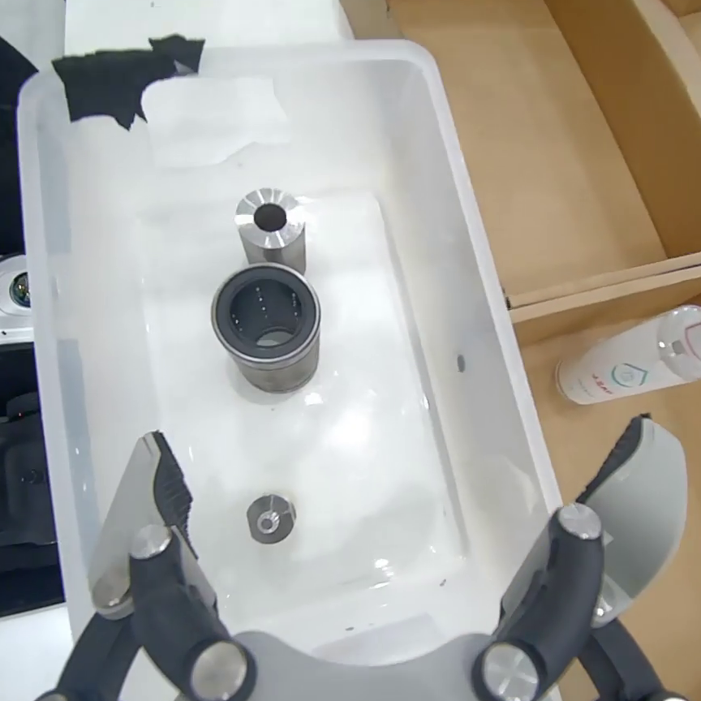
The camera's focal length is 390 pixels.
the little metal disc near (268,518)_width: 2.3 cm
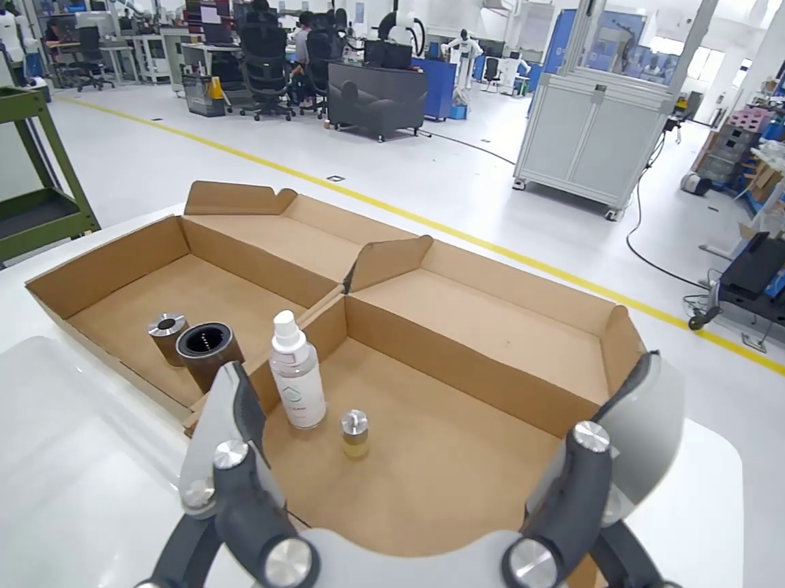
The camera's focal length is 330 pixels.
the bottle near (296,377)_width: 3.7 cm
